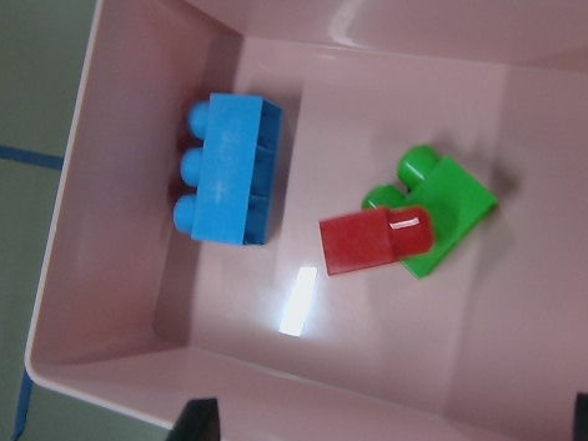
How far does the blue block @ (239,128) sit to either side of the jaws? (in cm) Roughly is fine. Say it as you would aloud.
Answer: Left eight centimetres.
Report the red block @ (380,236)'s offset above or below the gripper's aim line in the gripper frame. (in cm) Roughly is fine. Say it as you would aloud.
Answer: Up two centimetres.
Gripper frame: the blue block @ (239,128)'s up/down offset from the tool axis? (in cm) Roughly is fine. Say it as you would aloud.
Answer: Up eight centimetres.
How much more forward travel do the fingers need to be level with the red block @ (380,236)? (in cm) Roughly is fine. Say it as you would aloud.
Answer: Fifteen centimetres.
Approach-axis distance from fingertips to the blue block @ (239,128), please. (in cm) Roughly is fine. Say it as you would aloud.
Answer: Twenty-two centimetres.
